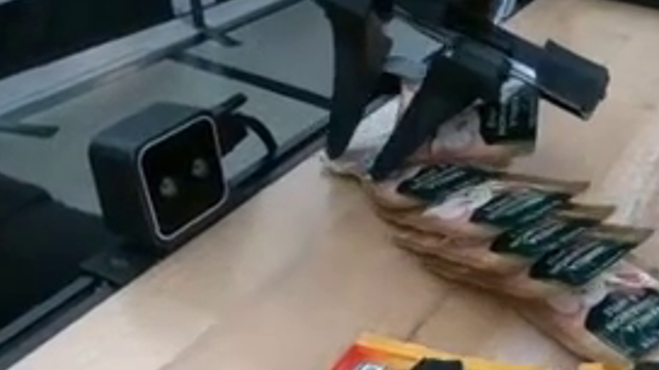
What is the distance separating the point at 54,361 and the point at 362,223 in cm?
13.6

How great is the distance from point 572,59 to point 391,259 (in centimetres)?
12.5

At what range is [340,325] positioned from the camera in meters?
0.303

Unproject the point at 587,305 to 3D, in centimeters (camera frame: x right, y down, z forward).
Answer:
(10.2, 4.8, 30.0)

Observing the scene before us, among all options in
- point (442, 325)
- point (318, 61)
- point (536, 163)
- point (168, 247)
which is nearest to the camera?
point (442, 325)

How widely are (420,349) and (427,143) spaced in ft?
0.411

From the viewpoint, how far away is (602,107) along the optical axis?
0.453 metres

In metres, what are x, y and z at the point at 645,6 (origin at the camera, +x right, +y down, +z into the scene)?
(0.248, -0.142, 0.601)

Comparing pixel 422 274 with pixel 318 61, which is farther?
pixel 318 61

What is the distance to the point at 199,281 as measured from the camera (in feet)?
1.087

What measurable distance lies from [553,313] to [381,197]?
0.098 m

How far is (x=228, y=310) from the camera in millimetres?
314

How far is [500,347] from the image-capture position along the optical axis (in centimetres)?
28.8

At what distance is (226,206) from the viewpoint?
367 mm

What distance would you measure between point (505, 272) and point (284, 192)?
4.84 inches

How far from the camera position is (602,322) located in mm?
291

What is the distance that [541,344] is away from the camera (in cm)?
28.7

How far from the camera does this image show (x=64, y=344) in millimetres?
303

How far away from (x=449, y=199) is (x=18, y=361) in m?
0.176

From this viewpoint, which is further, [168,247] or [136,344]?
[168,247]

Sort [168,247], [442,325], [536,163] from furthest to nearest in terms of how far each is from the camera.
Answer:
[536,163], [168,247], [442,325]

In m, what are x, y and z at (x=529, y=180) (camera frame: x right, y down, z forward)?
(0.094, -0.003, 0.366)
